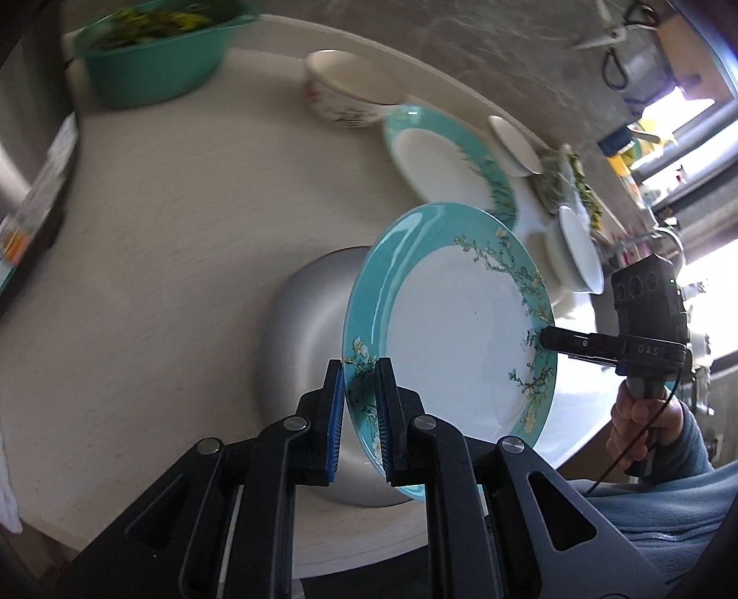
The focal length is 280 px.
Please tell me whether the spot at (x=325, y=309) or the spot at (x=245, y=416) is farther from the camera. spot at (x=325, y=309)
Please tell me whether the spot at (x=169, y=343) or the spot at (x=187, y=88) is farther from the camera. spot at (x=187, y=88)
Please tell me whether the spot at (x=249, y=321) or the spot at (x=389, y=119) is farther from the camera. spot at (x=389, y=119)
Would you say the spot at (x=126, y=363) sits under 300 millimetres away from the camera? (yes/no) Yes
